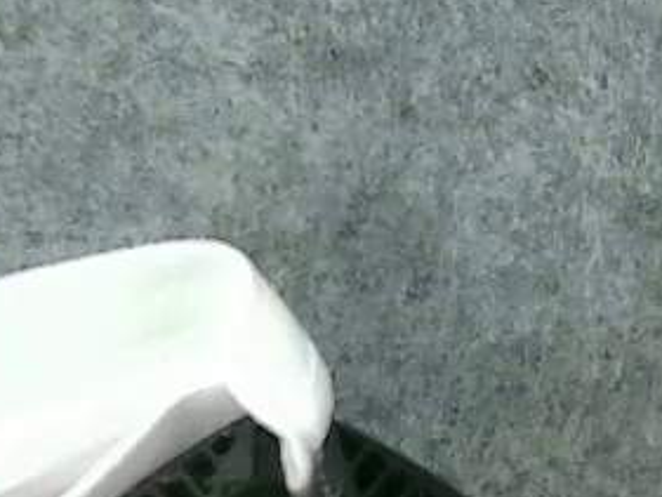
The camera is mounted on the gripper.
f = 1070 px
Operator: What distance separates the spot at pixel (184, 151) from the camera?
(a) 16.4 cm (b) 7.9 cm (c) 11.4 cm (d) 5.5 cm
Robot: a
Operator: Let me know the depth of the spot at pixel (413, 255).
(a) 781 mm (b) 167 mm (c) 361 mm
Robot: b
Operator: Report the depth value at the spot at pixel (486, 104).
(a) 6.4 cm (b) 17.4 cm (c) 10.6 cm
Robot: b
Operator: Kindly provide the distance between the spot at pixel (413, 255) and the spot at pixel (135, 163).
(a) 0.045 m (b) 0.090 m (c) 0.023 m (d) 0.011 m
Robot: a
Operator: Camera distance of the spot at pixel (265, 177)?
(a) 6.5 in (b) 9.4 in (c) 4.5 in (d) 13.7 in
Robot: a
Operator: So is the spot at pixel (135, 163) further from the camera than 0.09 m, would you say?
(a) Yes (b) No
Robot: a
